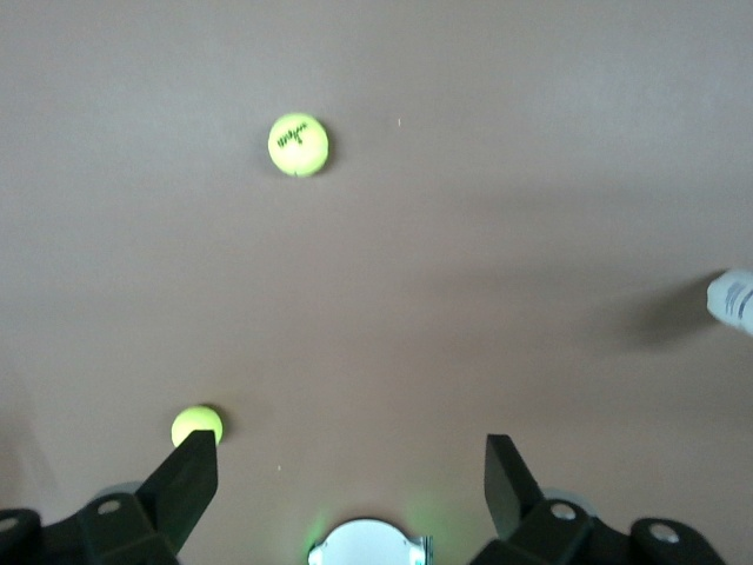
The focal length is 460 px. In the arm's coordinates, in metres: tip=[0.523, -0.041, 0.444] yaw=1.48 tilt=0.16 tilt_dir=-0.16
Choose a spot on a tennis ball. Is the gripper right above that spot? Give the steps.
Tennis ball: at (299, 144)
Spot straight below the gripper: (375, 250)
Offset right in the image ~ -0.079 m
Offset up in the image ~ 0.131 m
Image right, in the arm's axes = (cos(yaw), sin(yaw)) = (cos(1.48), sin(1.48)) = (0.091, 0.996)
Image up, in the arm's axes = (-sin(yaw), cos(yaw)) = (-0.996, 0.091)
Move = offset right * image right + offset up * image up = -0.079 * (0.091, 0.996) + 0.131 * (-0.996, 0.091) = (-0.138, -0.067) m
Target = tip + move = (0.523, -0.041) + (-0.138, -0.067) = (0.385, -0.108) m
Distance to move = sqrt((-0.138)**2 + (-0.067)**2) = 0.153 m
Lined up (within 0.02 m)? 0.153 >= 0.02, so no
